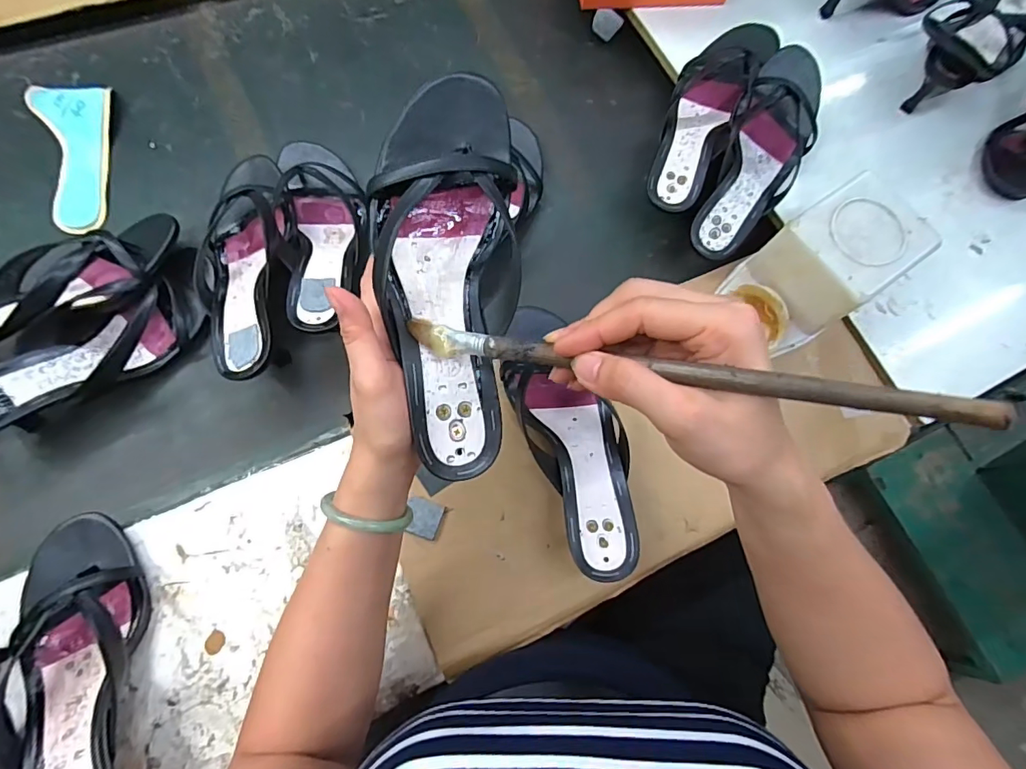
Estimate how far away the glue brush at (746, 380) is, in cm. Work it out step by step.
Edges: (411, 333), (1011, 419)
True size across the view ≈ 29.0 cm
Size in the image = sqrt((1011 - 411)^2 + (419 - 333)^2) = 606 px
Focal length ≈ 500 px
Depth = focal length * true size / size in the image = 500 * 29.0 / 606 = 23.9 cm
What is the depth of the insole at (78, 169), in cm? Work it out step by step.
Edges: (70, 87), (66, 234)
True size across the view ≈ 16.2 cm
Size in the image = sqrt((70 - 66)^2 + (234 - 87)^2) = 147 px
Depth = focal length * true size / size in the image = 500 * 16.2 / 147 = 55.1 cm
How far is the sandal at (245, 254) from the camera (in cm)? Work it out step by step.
Edges: (251, 156), (231, 380)
True size across the view ≈ 22.4 cm
Size in the image = sqrt((251 - 231)^2 + (380 - 156)^2) = 225 px
Depth = focal length * true size / size in the image = 500 * 22.4 / 225 = 49.8 cm
